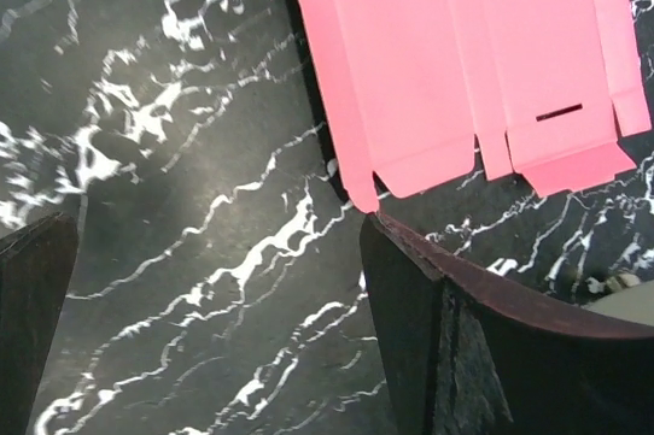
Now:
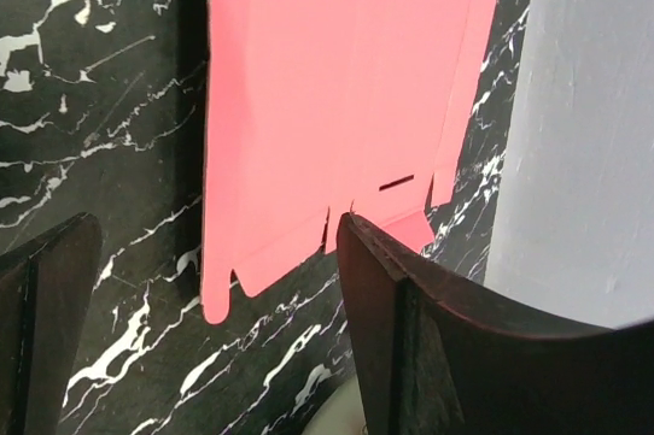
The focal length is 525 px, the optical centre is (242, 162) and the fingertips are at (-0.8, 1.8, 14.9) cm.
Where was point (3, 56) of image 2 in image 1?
[186, 30]
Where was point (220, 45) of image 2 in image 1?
[310, 9]
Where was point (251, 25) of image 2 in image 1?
out of view
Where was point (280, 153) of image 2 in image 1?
[395, 82]
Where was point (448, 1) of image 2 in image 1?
out of view
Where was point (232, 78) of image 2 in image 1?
[328, 32]
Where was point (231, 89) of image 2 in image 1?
[328, 41]
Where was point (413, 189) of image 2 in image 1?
[588, 120]
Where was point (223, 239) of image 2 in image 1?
[356, 154]
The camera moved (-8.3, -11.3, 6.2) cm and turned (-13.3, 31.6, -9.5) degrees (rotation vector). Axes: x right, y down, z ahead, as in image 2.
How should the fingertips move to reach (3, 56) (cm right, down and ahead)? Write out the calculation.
Match in image 1: (186, 30)
Lens distortion: small
Corrected for the turn = (186, 30) rotated by (13.3, -31.6, 9.5) degrees = (-143, -209)
Parallax in y = -209 - 56 = -265 px
Pixels from centre = -209 - 162 = -371 px
Depth = (focal length × move down - pixels from centre × move ahead) / parallax = (525 × (-11.3) - (-371) × 6.2) / (-265) = (-5932.5 - (-2300.2)) / (-265) = -3632.3 / (-265) = 13.7 cm
Right of the camera = (x - centre x) × depth / focal length = (3 - 242) × 13.7 / 525 = -6.2 cm
Down from the camera = (y - centre y) × depth / focal length = (56 - 162) × 13.7 / 525 = -2.8 cm
From the fingertips = (right, down, depth) - fingertips = (-6.2, -2.8, 13.7) - (-0.8, 1.8, 14.9) = (-5.4, -4.6, -1.2) cm
Is that point where the fingertips would close? no
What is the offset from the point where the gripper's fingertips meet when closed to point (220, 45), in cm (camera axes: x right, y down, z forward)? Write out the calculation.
Match in image 1: (310, 9)
Lens distortion: small
Corrected for the turn = (310, 9) rotated by (13.3, -31.6, 9.5) degrees = (40, -167)
Parallax in y = -167 - 45 = -212 px
Pixels from centre = -167 - 162 = -329 px
Depth = (focal length × move down - pixels from centre × move ahead) / parallax = (525 × (-11.3) - (-329) × 6.2) / (-212) = (-5932.5 - (-2039.8)) / (-212) = -3892.7 / (-212) = 18.4 cm
Right of the camera = (x - centre x) × depth / focal length = (220 - 242) × 18.4 / 525 = -0.8 cm
Down from the camera = (y - centre y) × depth / focal length = (45 - 162) × 18.4 / 525 = -4.1 cm
From the fingertips = (right, down, depth) - fingertips = (-0.8, -4.1, 18.4) - (-0.8, 1.8, 14.9) = (0.0, -5.9, 3.5) cm
Is that point where the fingertips would close? no
